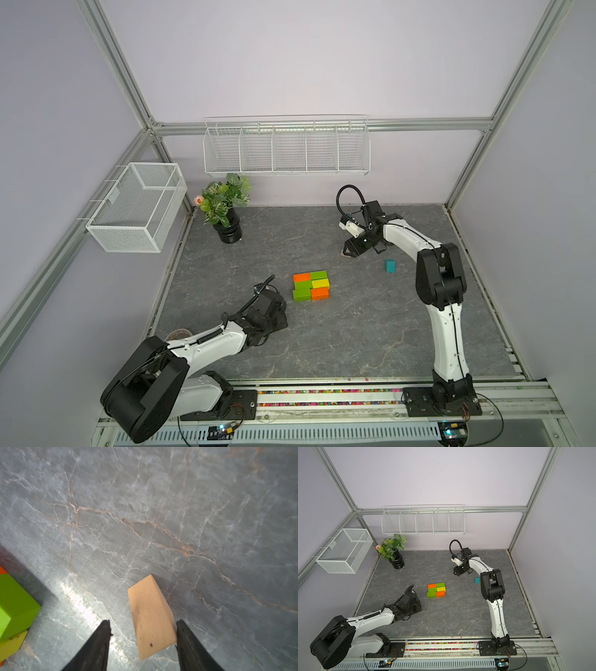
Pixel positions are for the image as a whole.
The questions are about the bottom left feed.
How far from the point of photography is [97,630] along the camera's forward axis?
7.9 cm

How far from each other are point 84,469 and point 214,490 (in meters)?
0.138

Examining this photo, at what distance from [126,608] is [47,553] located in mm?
110

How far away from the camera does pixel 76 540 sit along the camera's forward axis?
13.7 centimetres

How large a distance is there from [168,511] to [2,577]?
20.0cm

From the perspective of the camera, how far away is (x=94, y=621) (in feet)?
0.440

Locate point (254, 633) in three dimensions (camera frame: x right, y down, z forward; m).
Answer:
(0.091, 0.060, 0.117)

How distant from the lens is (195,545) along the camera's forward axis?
12.3cm

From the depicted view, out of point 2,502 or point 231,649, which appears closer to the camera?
point 231,649

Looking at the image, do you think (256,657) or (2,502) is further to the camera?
(2,502)

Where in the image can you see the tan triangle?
(150, 613)

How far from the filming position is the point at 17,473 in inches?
5.78

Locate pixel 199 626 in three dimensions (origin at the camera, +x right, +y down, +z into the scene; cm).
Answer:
(4.6, 5.8, 12.2)

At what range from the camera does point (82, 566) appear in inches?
5.35

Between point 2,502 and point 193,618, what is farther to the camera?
point 2,502

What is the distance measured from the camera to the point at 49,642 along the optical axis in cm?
14.0

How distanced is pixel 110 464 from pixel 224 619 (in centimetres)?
18.2

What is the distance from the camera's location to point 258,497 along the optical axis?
11.7 centimetres
